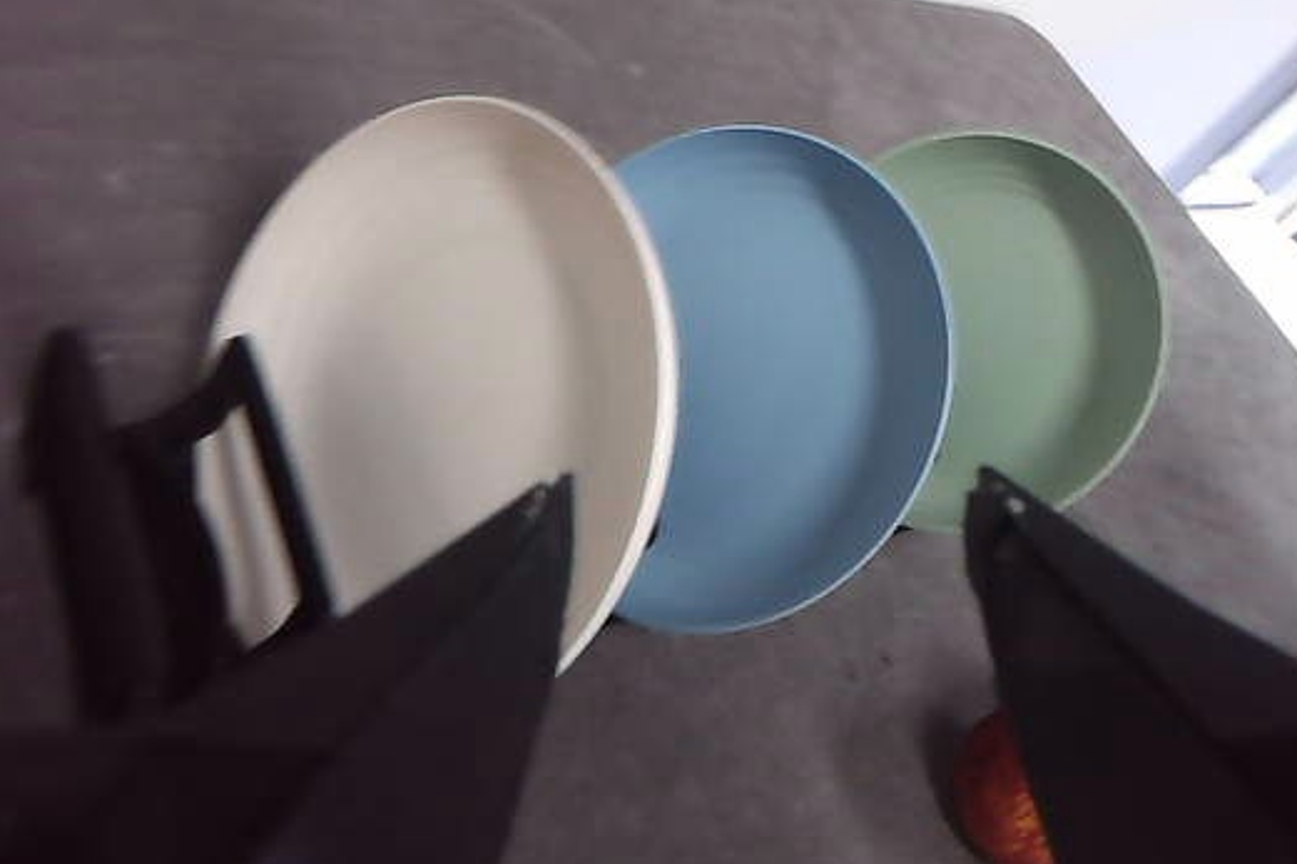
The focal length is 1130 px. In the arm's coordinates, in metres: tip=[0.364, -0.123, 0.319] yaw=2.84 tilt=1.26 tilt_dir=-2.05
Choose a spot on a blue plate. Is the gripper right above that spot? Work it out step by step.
Blue plate: at (800, 272)
Going straight down, the gripper lands: below the picture
Error right in the picture ≈ 0.100 m
Error up in the picture ≈ 0.265 m
Picture right, in the arm's axes = (cos(yaw), sin(yaw)) = (cos(2.84), sin(2.84)) = (-0.955, 0.297)
Picture up, in the arm's axes = (-sin(yaw), cos(yaw)) = (-0.297, -0.955)
Move = error right * picture right + error up * picture up = 0.100 * (-0.955, 0.297) + 0.265 * (-0.297, -0.955) = (-0.174, -0.223) m
Target = tip + move = (0.364, -0.123) + (-0.174, -0.223) = (0.190, -0.346) m
Length of the move = sqrt((-0.174)^2 + (-0.223)^2) = 0.283 m
Lined up (within 0.02 m)? 0.283 >= 0.02, so no
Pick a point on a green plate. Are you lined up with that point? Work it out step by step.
Green plate: at (1044, 255)
Going straight down, the gripper lands: below the picture
Error right in the picture ≈ 0.233 m
Error up in the picture ≈ 0.344 m
Picture right, in the arm's axes = (cos(yaw), sin(yaw)) = (cos(2.84), sin(2.84)) = (-0.955, 0.297)
Picture up, in the arm's axes = (-sin(yaw), cos(yaw)) = (-0.297, -0.955)
Move = error right * picture right + error up * picture up = 0.233 * (-0.955, 0.297) + 0.344 * (-0.297, -0.955) = (-0.325, -0.259) m
Target = tip + move = (0.364, -0.123) + (-0.325, -0.259) = (0.039, -0.382) m
Length of the move = sqrt((-0.325)^2 + (-0.259)^2) = 0.416 m
Lined up (within 0.02 m)? 0.416 >= 0.02, so no
